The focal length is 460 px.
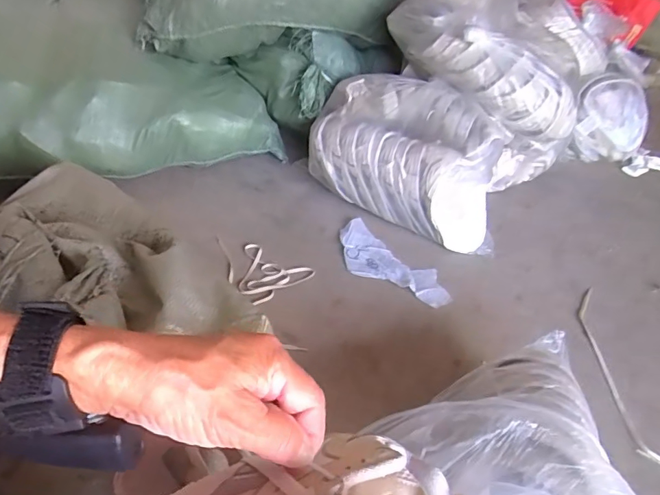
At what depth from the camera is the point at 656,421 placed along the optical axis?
0.743 metres

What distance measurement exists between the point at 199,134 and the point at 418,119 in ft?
1.777

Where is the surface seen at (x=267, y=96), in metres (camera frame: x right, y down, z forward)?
(-0.179, -0.433, 1.318)

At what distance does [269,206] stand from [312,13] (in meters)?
0.506

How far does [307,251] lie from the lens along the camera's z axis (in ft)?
3.382

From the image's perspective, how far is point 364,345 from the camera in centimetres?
88.6

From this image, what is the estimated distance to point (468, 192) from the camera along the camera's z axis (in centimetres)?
100.0

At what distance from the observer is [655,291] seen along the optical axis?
0.937 metres

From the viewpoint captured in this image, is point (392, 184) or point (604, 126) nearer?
point (392, 184)

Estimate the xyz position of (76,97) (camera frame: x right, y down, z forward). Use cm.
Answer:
(-58.8, -34.8, 106.9)

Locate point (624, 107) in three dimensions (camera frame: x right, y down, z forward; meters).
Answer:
(0.792, -0.375, 1.239)

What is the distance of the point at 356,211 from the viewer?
1.136 metres

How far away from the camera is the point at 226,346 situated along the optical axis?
238 millimetres

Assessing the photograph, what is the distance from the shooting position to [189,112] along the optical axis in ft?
3.727

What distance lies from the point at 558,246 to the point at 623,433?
1.527ft

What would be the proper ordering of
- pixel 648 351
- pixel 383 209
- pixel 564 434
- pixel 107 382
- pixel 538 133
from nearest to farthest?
pixel 107 382 → pixel 564 434 → pixel 648 351 → pixel 538 133 → pixel 383 209

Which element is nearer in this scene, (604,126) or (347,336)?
(347,336)

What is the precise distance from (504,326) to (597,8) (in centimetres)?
90.1

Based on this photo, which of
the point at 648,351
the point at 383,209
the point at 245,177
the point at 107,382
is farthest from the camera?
the point at 245,177

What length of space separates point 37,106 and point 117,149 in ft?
0.620

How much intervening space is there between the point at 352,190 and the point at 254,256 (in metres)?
0.288

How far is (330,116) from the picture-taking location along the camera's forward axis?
3.711 feet

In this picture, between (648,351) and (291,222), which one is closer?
(648,351)
